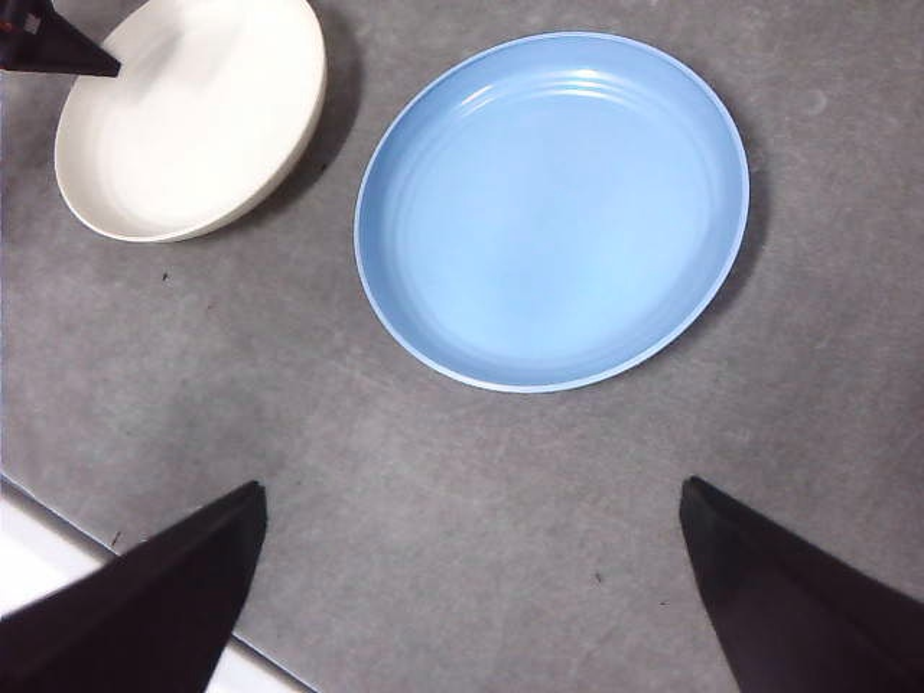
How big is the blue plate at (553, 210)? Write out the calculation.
True size: about 19.8 cm
Edges: (366, 292), (737, 133)
Size in pixels = sqrt((737 - 366)^2 + (292 - 133)^2) = 404 px
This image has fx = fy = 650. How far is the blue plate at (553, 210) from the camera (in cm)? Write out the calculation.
Distance from the camera = focal length * true size / size in pixels = 650 * 19.8 / 404 = 31.9 cm
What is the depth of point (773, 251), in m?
0.32
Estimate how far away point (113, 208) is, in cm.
41.5
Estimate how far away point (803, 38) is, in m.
0.35
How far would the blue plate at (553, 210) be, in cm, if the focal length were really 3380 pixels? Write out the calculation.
Distance from the camera = focal length * true size / size in pixels = 3380 * 19.8 / 404 = 165.7 cm
